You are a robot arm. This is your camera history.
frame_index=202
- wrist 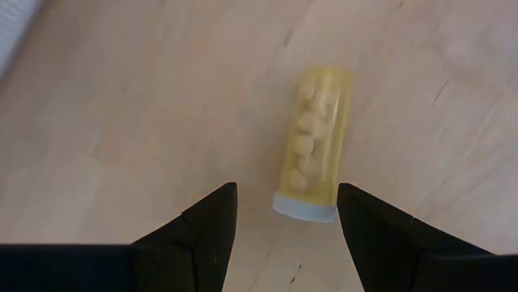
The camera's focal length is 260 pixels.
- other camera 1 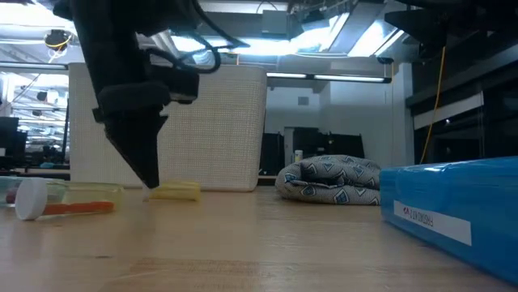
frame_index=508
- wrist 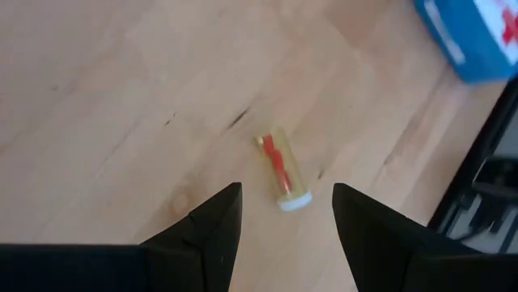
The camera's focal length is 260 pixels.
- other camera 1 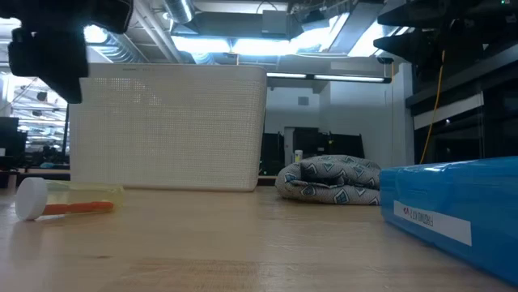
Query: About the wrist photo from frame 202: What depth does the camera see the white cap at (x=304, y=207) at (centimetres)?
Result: 11.1 cm.
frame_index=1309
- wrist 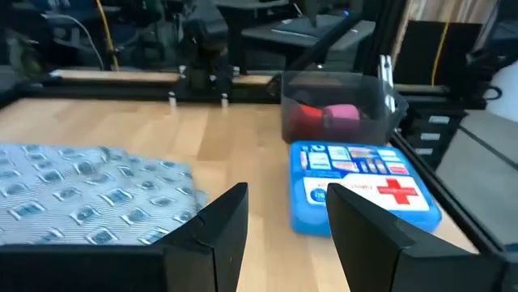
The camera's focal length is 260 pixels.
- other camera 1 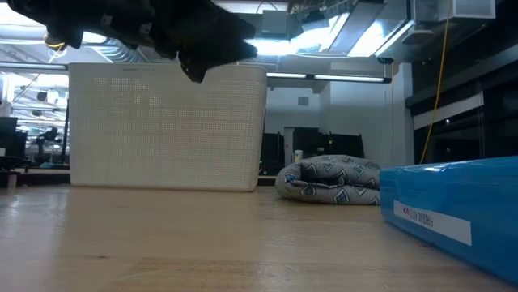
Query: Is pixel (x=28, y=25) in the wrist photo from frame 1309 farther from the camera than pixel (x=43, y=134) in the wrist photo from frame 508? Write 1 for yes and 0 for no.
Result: 1
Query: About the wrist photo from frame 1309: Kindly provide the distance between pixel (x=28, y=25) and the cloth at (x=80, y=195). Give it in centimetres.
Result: 205.9 cm.
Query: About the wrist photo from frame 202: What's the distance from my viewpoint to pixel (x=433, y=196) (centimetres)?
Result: 12.4 cm.
